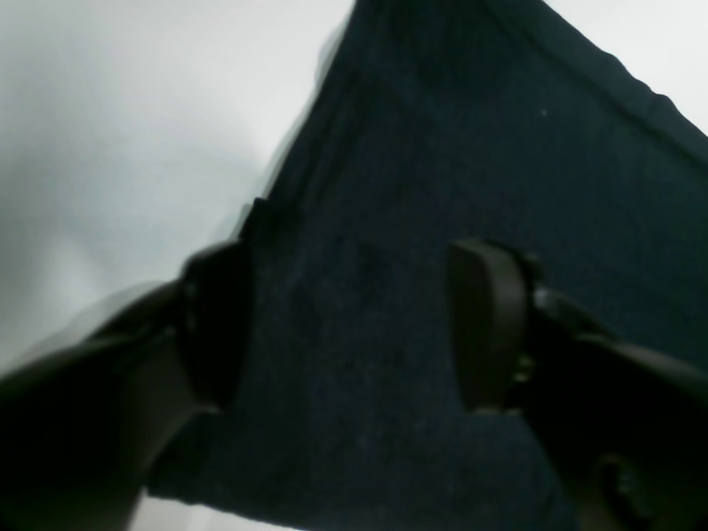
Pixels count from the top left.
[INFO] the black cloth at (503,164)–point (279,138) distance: 133 millimeters.
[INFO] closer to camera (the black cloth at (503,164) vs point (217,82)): Point (217,82).
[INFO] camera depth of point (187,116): 177 millimeters.
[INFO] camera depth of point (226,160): 180 millimeters.
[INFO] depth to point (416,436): 192 millimeters.
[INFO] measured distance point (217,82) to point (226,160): 37 millimeters.
